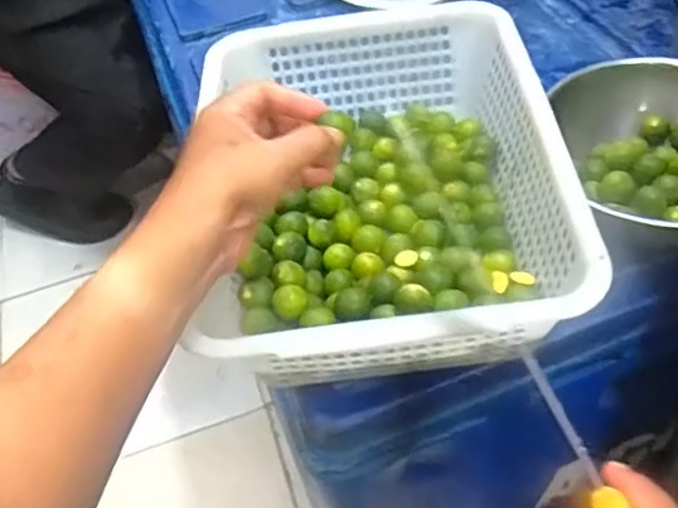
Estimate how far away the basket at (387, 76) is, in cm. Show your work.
Opposite edges: (216, 283), (611, 283)
True span ~ 31.3 cm
Apparent span = 611 - 216 = 395 px
Focal length ~ 720 px
Depth = focal length * true span / apparent span = 720 * 31.3 / 395 = 57.1 cm
